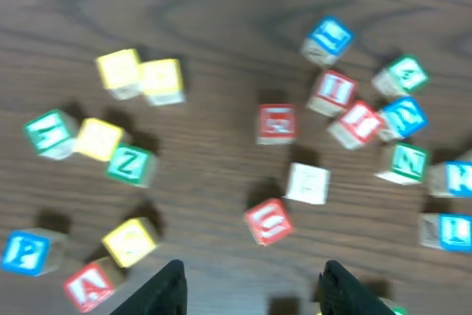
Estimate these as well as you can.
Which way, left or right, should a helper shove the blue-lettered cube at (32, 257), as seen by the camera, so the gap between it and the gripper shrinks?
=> right
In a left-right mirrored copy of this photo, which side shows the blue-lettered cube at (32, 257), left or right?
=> right
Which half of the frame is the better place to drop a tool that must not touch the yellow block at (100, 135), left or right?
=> right
